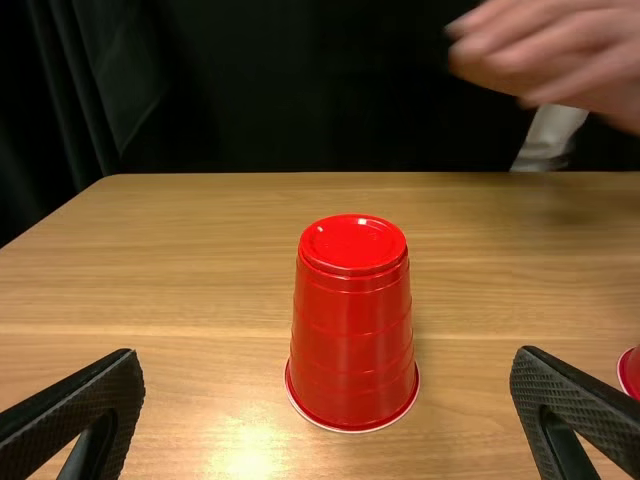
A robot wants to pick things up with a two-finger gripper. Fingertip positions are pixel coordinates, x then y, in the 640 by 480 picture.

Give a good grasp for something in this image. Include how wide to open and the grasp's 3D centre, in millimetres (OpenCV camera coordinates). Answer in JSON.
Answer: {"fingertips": [[276, 292], [429, 295]], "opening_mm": 89, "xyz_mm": [17, 33, 230]}

